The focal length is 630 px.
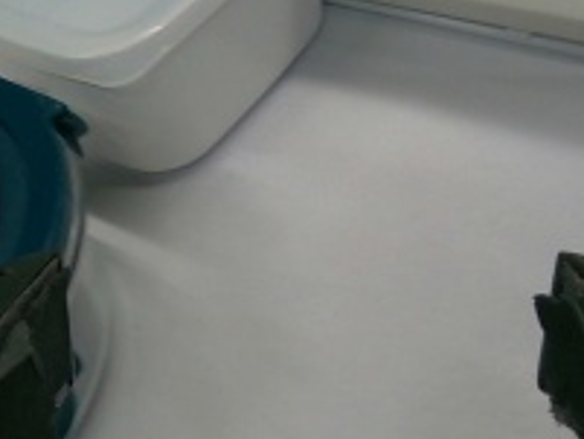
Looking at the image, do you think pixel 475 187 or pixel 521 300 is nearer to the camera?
pixel 521 300

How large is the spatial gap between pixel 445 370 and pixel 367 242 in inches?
1.98

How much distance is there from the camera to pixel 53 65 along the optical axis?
0.659 feet

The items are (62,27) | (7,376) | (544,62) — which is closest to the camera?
(7,376)

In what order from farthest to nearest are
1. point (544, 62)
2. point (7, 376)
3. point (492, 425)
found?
point (544, 62)
point (492, 425)
point (7, 376)

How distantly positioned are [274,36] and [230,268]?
0.307 feet

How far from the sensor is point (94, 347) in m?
0.204

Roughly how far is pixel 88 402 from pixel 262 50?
14.2 cm

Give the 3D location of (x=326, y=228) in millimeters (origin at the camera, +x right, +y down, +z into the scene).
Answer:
(12, 3, 218)

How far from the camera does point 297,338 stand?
19.4 cm

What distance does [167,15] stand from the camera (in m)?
0.197

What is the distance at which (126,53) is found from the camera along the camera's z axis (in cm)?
19.2

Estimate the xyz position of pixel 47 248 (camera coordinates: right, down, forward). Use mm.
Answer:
(-56, 7, 141)

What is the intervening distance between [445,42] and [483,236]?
0.097 meters

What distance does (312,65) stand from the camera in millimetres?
269

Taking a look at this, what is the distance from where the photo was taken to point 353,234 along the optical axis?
0.215 meters

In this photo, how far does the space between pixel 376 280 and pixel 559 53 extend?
0.390 feet

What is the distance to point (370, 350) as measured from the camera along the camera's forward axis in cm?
18.8

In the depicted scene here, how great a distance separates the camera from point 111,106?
20.9 cm

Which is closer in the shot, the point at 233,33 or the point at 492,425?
the point at 492,425

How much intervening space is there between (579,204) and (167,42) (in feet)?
0.458

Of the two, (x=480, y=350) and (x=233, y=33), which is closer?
(x=480, y=350)

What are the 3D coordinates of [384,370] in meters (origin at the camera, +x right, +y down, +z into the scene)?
(0.027, 0.044, 0.183)
